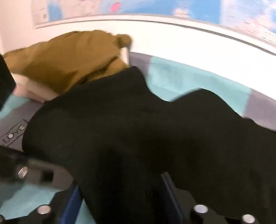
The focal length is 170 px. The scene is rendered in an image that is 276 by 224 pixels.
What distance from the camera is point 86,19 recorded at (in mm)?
494

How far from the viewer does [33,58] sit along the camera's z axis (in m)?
0.300

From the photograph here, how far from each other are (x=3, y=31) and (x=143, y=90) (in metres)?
1.371

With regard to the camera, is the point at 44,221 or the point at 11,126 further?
the point at 11,126

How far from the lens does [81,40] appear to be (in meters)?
0.345

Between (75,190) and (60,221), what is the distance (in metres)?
0.027

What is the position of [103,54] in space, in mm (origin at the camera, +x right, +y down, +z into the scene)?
(-66, -118, 328)

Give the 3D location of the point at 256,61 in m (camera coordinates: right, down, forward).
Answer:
(0.258, -0.119, 0.295)

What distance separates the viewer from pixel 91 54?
31.9 centimetres

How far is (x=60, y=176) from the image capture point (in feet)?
0.332

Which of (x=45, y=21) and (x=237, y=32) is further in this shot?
(x=45, y=21)

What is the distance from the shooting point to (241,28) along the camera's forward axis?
282 millimetres

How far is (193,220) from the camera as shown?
0.064m

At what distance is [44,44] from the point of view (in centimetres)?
32.1

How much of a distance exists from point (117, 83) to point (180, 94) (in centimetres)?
18.6

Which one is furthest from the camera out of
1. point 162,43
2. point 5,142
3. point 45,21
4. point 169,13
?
point 45,21

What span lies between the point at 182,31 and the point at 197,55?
0.067m
